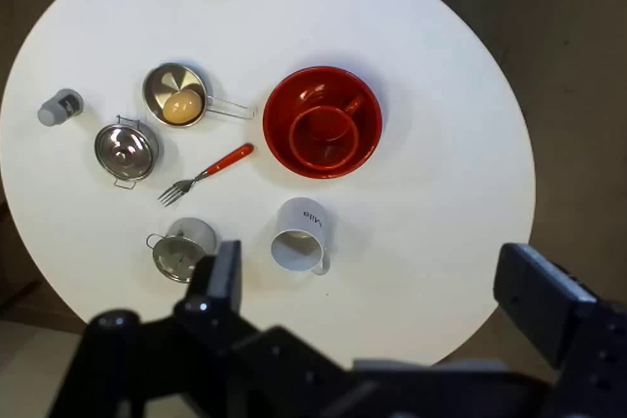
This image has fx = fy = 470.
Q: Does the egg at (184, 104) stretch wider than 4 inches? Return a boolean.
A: False
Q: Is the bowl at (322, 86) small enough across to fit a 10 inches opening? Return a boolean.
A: True
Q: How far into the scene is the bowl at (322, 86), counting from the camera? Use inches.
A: Roughly 25.6 inches
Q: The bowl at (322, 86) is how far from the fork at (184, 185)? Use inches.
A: Roughly 11.6 inches
